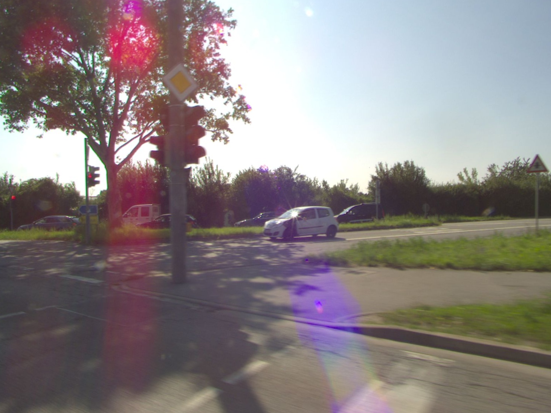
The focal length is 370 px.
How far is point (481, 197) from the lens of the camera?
43.5 m

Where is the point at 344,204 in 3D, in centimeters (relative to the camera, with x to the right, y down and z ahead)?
(738, -22, 3942)

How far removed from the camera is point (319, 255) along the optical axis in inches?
417

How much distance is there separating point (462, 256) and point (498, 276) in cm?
143

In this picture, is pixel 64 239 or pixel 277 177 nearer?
pixel 64 239

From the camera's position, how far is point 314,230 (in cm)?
1705

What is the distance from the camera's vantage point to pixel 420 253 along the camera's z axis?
10.3m

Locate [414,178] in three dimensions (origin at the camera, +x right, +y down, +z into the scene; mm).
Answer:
(16185, -3167, 42720)

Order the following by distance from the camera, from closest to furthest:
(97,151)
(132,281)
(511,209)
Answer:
(132,281) → (97,151) → (511,209)

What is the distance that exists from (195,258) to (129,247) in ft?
14.8

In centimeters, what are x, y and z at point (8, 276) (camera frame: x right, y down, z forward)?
(-610, 154, 861)

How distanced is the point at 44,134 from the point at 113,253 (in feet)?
49.0

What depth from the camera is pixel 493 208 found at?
1671 inches

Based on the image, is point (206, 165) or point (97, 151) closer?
point (97, 151)

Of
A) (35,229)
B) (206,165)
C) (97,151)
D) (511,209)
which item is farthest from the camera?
(511,209)

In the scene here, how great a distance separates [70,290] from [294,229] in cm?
1071

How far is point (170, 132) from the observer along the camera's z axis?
7920 mm

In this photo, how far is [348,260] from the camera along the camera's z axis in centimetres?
980

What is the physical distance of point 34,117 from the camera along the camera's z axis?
886 inches

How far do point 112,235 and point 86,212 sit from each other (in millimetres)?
3481

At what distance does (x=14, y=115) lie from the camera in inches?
861

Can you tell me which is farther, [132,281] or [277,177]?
[277,177]

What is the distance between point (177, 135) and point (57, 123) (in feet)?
63.3
